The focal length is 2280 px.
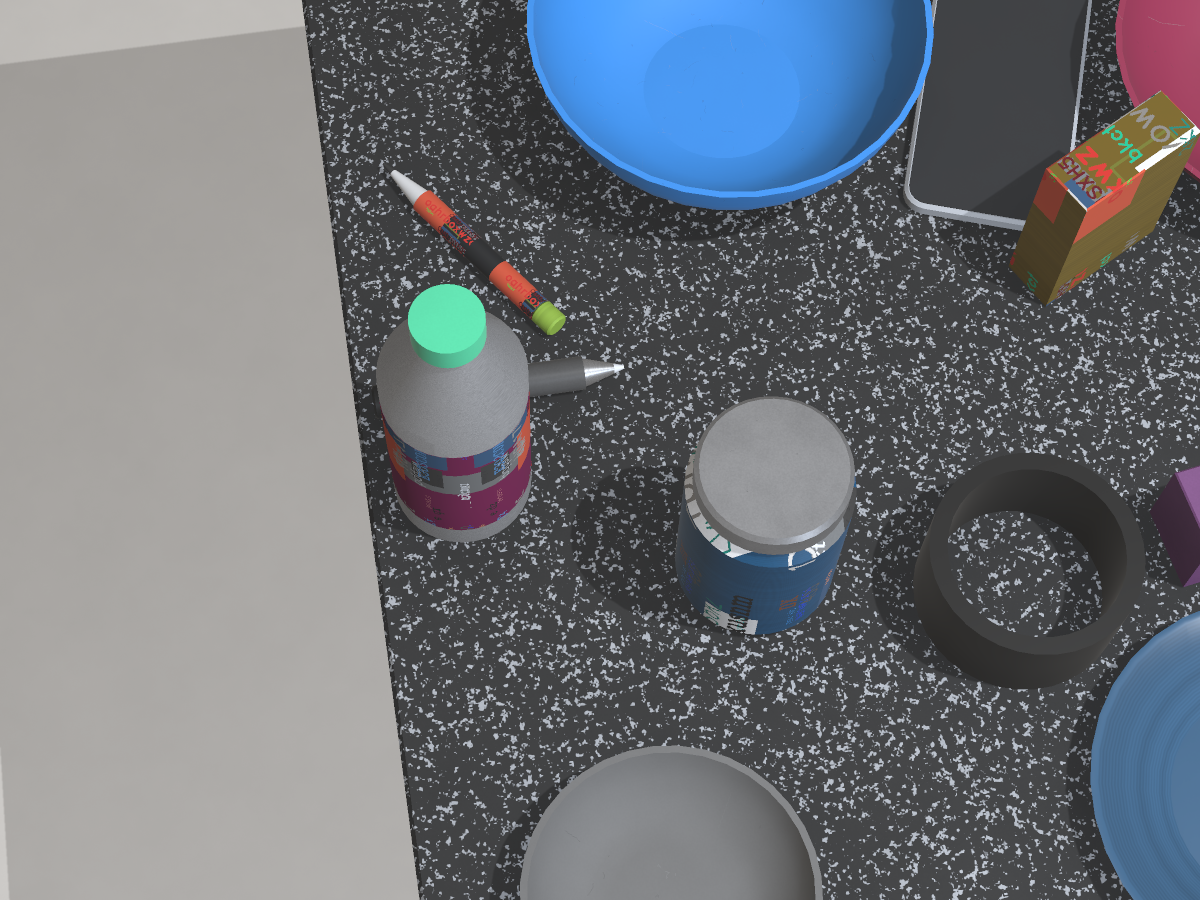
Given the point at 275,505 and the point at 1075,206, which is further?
the point at 275,505

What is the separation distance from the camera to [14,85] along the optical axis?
1826 millimetres

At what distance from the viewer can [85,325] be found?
1.742m

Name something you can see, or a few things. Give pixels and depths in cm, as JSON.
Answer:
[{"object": "jar", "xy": [764, 514], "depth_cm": 90.1}]

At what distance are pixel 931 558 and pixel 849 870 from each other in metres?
0.135

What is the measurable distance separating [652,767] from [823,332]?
9.03 inches

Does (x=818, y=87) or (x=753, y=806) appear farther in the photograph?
(x=818, y=87)

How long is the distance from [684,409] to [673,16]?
0.686 ft

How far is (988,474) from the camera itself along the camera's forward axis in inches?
38.42

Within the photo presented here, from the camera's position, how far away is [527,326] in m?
1.054

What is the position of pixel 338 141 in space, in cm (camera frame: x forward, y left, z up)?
(109.2, 12.5, 14.8)

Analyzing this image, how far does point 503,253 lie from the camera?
42.08 inches

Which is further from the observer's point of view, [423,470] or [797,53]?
[797,53]

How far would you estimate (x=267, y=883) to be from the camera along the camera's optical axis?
5.163 feet

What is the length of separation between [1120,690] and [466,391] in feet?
1.019

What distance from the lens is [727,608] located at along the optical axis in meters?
0.968

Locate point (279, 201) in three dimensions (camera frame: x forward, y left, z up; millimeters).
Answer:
(1787, 252, 195)

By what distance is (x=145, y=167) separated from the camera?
5.898 ft
